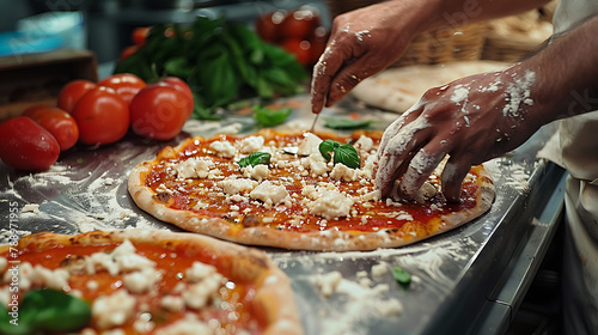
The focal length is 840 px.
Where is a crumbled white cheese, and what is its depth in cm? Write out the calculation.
Position in the image: (113, 309)
Opposite edges: (93, 318), (134, 298)
Span in pixels = √((134 - 93)² + (318 - 298)²) = 46 px
Real span ≈ 3.1 cm
Distance = focal length · real span / span in pixels = 840 · 3.1 / 46 = 56.6 cm
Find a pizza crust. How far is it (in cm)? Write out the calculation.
Position in the image: (293, 236)
Opposite edges: (132, 196), (480, 214)
Span in pixels = √((480 - 132)² + (214 - 196)²) = 348 px
Real span ≈ 28.1 cm
Distance = focal length · real span / span in pixels = 840 · 28.1 / 348 = 67.8 cm
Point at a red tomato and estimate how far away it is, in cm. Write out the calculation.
Position in the image: (102, 116)
Opposite edges: (98, 144), (104, 87)
Span in pixels = √((104 - 98)² + (144 - 87)²) = 57 px
Real span ≈ 5.8 cm
Distance = focal length · real span / span in pixels = 840 · 5.8 / 57 = 85.5 cm
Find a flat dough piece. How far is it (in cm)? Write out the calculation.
Position in the image: (415, 83)
Opposite edges: (355, 97), (506, 64)
Span in pixels = √((506 - 355)² + (97 - 64)²) = 155 px
Real span ≈ 19.4 cm
Distance = focal length · real span / span in pixels = 840 · 19.4 / 155 = 105.1 cm
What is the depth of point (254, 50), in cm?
108.7
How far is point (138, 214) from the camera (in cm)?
73.1
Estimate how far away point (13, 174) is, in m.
0.805
